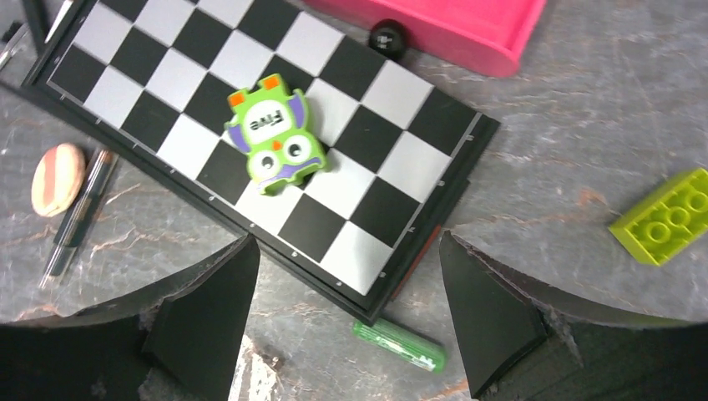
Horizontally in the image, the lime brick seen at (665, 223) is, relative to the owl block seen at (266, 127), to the right.
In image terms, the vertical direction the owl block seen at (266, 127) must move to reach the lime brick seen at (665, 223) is down.
